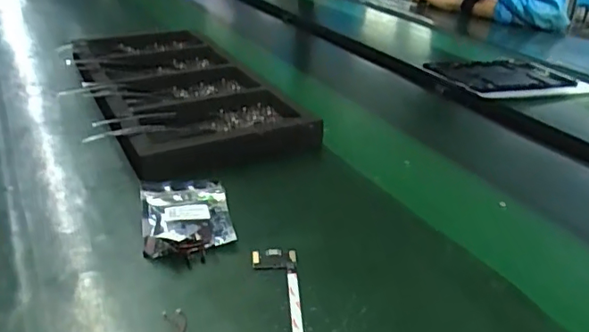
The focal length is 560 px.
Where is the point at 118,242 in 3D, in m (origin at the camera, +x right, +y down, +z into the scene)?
(-0.155, 0.067, 0.494)

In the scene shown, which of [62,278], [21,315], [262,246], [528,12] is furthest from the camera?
[528,12]

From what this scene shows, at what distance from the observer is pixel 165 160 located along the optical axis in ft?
1.944

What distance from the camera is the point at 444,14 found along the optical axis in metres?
1.944

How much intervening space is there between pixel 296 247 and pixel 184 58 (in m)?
0.564

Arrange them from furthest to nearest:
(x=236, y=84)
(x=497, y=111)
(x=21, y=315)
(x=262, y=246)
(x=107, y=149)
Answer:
(x=497, y=111) > (x=236, y=84) > (x=107, y=149) > (x=262, y=246) > (x=21, y=315)

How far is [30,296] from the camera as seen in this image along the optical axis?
16.47 inches

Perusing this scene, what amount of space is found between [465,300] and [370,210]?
0.428 ft

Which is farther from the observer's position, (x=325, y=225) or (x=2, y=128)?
(x=2, y=128)

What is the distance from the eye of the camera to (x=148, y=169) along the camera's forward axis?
59.5 cm

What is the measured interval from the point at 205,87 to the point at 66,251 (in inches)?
15.79

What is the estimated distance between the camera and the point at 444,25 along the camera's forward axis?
197.3 centimetres

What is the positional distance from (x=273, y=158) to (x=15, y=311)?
0.323 meters

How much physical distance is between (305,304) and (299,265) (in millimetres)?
48

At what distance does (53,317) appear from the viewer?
1.317ft

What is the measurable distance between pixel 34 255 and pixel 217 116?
0.327 meters

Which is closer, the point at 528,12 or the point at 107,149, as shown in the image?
the point at 107,149

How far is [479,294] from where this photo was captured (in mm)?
445

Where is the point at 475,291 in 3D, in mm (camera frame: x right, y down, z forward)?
(144, 100, 448)

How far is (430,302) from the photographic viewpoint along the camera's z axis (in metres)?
0.433

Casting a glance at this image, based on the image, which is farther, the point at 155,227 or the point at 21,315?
the point at 155,227

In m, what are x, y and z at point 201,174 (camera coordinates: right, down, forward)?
(-0.099, 0.009, 0.598)

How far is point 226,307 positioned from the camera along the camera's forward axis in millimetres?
429
